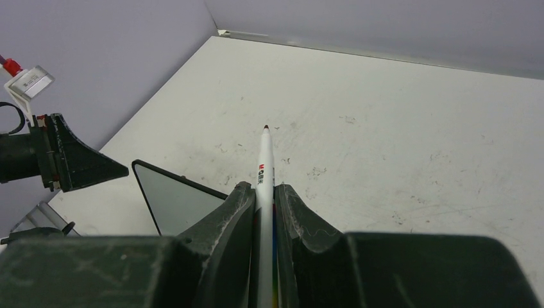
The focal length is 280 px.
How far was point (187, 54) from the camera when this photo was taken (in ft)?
3.06

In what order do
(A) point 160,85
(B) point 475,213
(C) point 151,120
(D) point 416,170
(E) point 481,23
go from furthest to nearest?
(A) point 160,85 → (C) point 151,120 → (E) point 481,23 → (D) point 416,170 → (B) point 475,213

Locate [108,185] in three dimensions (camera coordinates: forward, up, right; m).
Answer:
(0.676, -0.077, -0.396)

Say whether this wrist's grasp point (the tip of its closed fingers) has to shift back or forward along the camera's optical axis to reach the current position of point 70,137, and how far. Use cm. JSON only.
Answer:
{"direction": "forward", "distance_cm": 20.7}

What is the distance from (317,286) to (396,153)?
52.0cm

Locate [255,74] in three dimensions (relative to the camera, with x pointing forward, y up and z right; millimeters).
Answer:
(772, 220, -42)

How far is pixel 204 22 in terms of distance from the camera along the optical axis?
947 mm

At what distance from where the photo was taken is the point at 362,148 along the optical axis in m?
0.54

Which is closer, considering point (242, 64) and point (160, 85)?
point (242, 64)

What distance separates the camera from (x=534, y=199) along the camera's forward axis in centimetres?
41.0

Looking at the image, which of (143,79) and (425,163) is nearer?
(425,163)

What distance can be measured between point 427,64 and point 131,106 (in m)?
0.80

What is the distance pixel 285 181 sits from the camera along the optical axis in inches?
21.47

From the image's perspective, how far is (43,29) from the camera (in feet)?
1.99

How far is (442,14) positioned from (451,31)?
44 millimetres

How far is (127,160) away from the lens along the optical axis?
71.1cm

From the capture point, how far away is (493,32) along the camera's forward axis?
1.766 ft

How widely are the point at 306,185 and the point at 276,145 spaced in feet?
0.40

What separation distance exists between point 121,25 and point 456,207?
86.3cm

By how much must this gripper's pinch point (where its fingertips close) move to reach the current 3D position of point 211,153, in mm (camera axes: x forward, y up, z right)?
(495, 20, -132)

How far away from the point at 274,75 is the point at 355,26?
234mm

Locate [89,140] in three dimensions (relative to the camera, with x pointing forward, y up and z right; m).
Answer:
(0.756, 0.035, -0.495)

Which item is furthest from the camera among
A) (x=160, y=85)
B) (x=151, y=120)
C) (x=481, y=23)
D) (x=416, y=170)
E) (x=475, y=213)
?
(x=160, y=85)

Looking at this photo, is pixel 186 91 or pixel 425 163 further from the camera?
pixel 186 91

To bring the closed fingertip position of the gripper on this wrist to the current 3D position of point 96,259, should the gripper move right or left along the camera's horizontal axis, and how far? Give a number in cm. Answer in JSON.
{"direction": "left", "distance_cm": 1.6}

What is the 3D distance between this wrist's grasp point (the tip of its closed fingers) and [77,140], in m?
0.33

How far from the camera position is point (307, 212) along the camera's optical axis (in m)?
0.10
